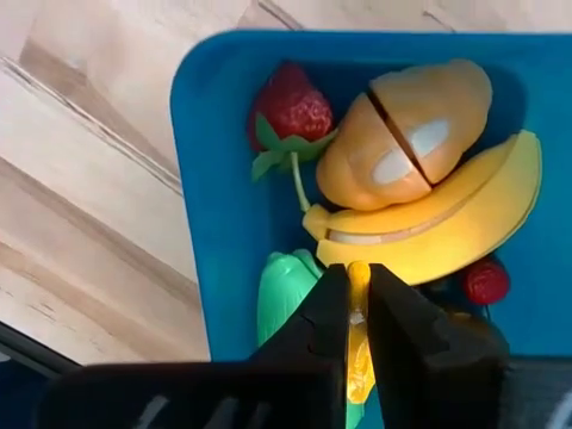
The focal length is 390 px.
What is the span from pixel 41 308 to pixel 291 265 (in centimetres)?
15.3

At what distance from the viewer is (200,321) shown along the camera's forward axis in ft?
0.688

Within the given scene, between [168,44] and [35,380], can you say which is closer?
[168,44]

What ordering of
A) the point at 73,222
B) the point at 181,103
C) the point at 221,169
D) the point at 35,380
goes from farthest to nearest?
1. the point at 35,380
2. the point at 73,222
3. the point at 221,169
4. the point at 181,103

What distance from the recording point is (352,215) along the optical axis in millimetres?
154

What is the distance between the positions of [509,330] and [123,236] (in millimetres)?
200

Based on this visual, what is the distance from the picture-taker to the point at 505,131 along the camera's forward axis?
0.149 meters

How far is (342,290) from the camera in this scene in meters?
0.085

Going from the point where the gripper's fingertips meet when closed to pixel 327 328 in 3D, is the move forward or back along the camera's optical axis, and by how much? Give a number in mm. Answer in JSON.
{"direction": "back", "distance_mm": 40}

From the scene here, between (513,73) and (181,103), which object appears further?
(513,73)

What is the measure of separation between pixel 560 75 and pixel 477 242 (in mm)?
67

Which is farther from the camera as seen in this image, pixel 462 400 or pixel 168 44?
pixel 168 44

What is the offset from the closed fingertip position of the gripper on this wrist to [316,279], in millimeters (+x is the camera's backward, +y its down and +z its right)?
(-50, 8, -9)

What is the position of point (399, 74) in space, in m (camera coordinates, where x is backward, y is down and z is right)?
(-0.133, -0.049, 0.040)

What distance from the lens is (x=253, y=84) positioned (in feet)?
0.440

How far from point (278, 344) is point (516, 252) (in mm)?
153

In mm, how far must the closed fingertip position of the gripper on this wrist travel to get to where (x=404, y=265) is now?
43

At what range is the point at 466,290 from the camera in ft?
0.525

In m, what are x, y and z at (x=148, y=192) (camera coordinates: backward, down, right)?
(-0.181, -0.010, -0.062)

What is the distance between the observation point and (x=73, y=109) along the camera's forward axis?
0.170m

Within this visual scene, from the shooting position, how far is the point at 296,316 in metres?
0.074

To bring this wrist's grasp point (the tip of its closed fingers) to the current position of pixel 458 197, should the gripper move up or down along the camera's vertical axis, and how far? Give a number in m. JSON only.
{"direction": "up", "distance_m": 0.025}

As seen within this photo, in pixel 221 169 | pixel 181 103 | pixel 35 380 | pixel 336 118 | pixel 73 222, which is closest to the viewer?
pixel 181 103

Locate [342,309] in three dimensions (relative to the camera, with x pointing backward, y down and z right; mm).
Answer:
(-75, 19, 11)

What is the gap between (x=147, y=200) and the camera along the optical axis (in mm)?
183

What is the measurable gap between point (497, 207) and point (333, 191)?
0.060 metres

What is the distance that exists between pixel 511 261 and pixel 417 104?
0.100m
